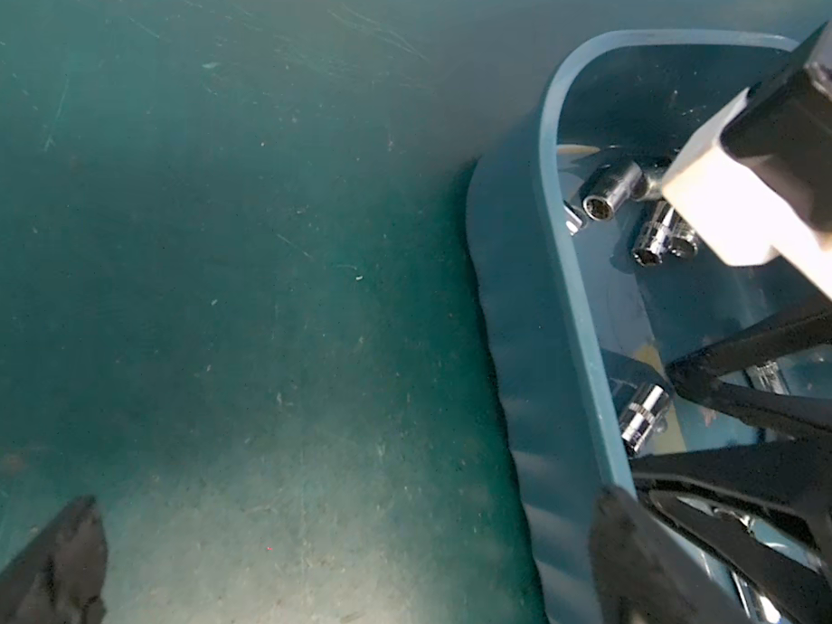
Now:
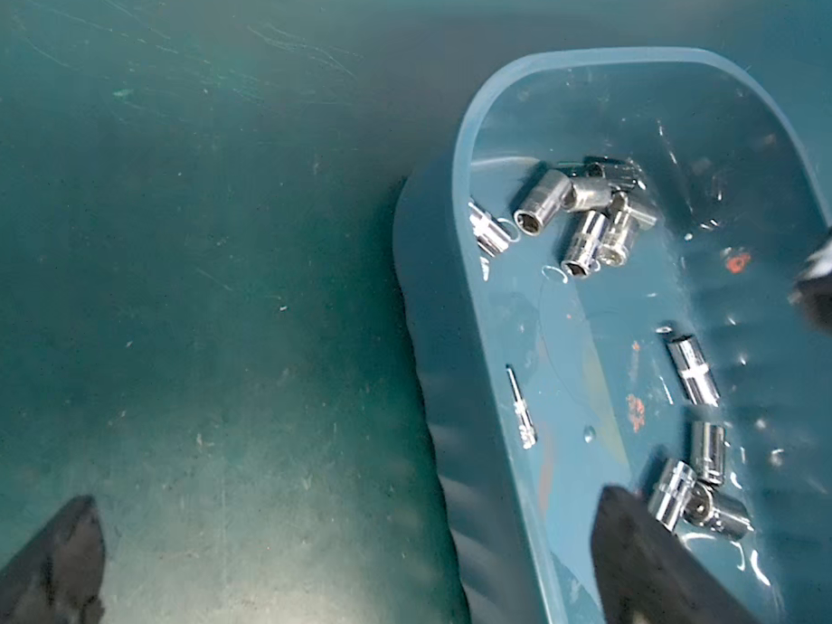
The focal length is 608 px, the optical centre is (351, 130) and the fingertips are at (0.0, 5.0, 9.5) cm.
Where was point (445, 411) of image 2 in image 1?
[521, 383]
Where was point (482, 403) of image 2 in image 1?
[565, 370]
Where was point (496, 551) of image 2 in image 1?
[577, 521]
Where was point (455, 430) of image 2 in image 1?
[532, 401]
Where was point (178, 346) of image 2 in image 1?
[259, 307]
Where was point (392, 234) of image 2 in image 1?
[465, 212]
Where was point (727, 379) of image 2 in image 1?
[802, 377]
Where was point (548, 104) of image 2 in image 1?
[618, 91]
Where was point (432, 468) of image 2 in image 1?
[504, 443]
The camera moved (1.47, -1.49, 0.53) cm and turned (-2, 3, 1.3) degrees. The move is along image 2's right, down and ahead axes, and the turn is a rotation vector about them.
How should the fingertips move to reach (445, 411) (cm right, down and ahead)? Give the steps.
Same point in image 1: (521, 383)
Lens distortion: small
With the camera's turn undone = (521, 383) rotated by (2, -3, -1.3) degrees = (490, 352)
Parallax in y = 352 − 411 = -59 px
Pixels from centre = 352 − 130 = 222 px
Depth = (focal length × move down − pixels from centre × move ahead) ÷ parallax = (608 × (-1.49) − 222 × 0.53) ÷ (-59) = (-905.92 − 117.66) ÷ (-59) = -1023.58 ÷ (-59) = 17.3 cm
Right of the camera ≈ 2.7 cm
Down from the camera ≈ 7.5 cm
Offset = (right, down, depth) − fingertips = (2.7, 7.5, 17.3) − (0.0, 5.0, 9.5) = (2.7, 2.5, 7.8) cm
Between the fingers? no
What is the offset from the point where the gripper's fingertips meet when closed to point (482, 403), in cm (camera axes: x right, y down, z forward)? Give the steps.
Same point in image 1: (565, 370)
Lens distortion: small
With the camera's turn undone = (565, 370) rotated by (2, -3, -1.3) degrees = (532, 338)
Parallax in y = 338 − 403 = -65 px
Pixels from centre = 338 − 130 = 208 px
Depth = (focal length × move down − pixels from centre × move ahead) ÷ parallax = (608 × (-1.49) − 208 × 0.53) ÷ (-65) = (-905.92 − 110.24) ÷ (-65) = -1016.16 ÷ (-65) = 15.6 cm
Right of the camera ≈ 3.4 cm
Down from the camera ≈ 6.6 cm
Offset = (right, down, depth) − fingertips = (3.4, 6.6, 15.6) − (0.0, 5.0, 9.5) = (3.4, 1.6, 6.1) cm
Between the fingers? no
